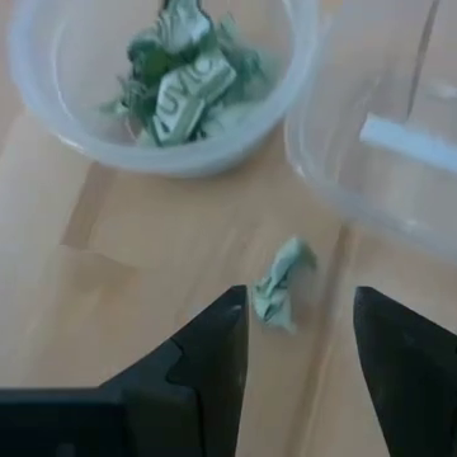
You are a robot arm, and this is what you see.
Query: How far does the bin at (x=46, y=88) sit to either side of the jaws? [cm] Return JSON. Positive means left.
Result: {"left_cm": 10.7}
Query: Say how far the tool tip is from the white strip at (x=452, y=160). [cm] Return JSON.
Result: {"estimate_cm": 15.4}
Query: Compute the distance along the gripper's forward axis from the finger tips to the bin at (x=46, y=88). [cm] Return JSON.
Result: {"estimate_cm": 9.4}
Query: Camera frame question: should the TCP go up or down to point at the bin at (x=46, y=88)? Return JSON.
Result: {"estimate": "up"}
